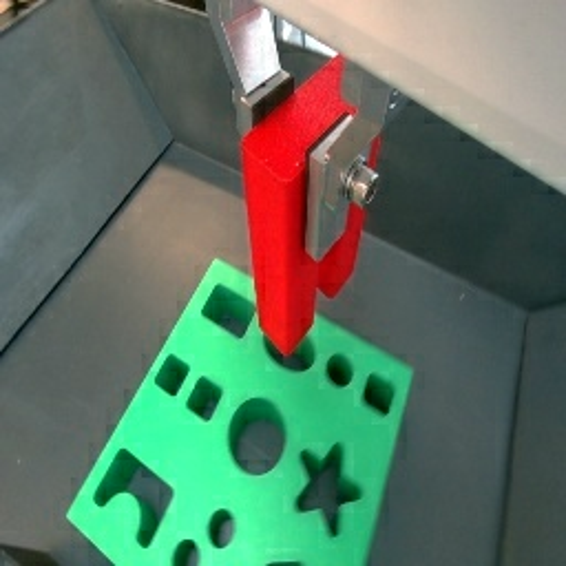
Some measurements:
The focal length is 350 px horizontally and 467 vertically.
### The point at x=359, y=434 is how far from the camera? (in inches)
about 12.0 inches

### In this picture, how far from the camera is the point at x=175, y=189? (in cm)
about 51.0 centimetres

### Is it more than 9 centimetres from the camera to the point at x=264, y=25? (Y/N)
Y

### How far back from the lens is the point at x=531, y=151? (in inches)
about 2.4 inches

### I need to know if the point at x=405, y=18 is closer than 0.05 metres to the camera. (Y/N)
N

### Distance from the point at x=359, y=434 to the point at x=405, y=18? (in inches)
about 11.1 inches

